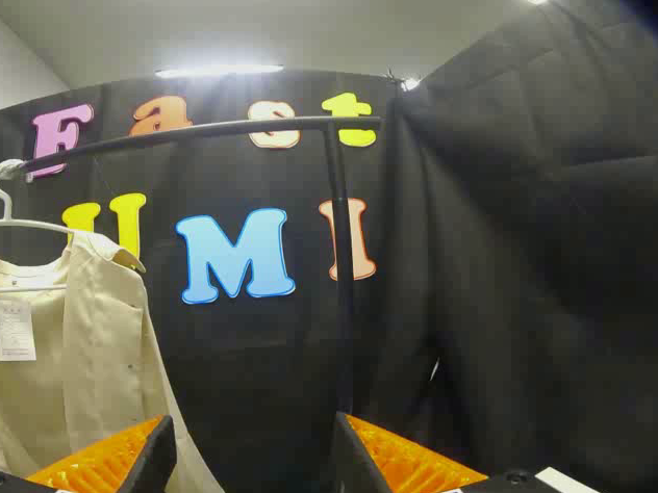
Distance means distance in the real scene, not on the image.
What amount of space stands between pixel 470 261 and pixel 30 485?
1043 millimetres

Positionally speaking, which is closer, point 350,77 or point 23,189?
point 23,189

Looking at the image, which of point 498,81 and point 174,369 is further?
point 174,369

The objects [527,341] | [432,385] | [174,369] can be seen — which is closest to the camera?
[527,341]

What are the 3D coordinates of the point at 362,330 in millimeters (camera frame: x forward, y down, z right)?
(1096, 317, 123)

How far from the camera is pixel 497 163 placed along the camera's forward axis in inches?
33.33

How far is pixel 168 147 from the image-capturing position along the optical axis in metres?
1.00

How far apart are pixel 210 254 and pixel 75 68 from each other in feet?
7.81

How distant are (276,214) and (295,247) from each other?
133 mm

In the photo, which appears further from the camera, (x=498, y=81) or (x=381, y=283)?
(x=381, y=283)

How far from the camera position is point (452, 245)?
1016 mm

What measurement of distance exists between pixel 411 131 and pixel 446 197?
1.118 ft

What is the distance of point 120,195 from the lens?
3.044 ft

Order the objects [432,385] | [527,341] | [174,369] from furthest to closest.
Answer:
[432,385] → [174,369] → [527,341]

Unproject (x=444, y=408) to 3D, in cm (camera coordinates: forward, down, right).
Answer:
(101.1, 62.4, 44.5)

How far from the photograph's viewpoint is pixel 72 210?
0.86 m

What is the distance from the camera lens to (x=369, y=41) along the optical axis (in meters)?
2.07

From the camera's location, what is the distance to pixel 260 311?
1.01 metres

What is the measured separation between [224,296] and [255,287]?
0.342 ft

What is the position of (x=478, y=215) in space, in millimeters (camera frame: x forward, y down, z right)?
(944, -114, 460)

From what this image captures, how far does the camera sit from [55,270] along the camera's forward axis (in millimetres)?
342

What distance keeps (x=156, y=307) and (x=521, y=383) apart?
1.11 meters

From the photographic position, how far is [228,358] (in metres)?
0.96
